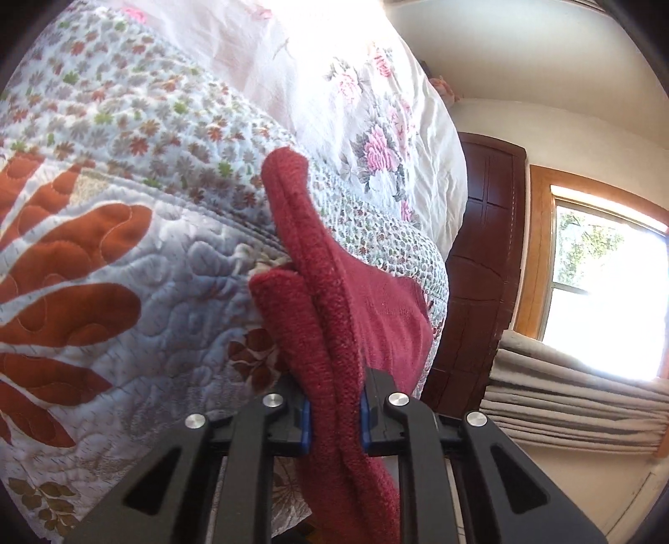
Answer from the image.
Q1. I want to know how far the quilt @ (125,260) is from the red garment @ (335,292). (Unit: millimeters) Digits only.
A1. 98

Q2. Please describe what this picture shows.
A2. A black gripper holds a folded red cloth item above a bed with a patterned quilt, near a bright window with a gathered curtain.

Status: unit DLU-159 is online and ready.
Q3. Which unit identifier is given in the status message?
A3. DLU-159

Q4. From where the camera sits, does the spot at (396,272) lie nearer than the spot at (135,352)? Reply YES or NO.
A4. NO

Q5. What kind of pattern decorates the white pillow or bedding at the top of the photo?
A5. Pink flowers

Q6. Which sits in front relative to the camera, the red garment @ (335,292) or the spot at (163,103)?
A6. red garment @ (335,292)

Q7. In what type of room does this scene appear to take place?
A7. A bedroom

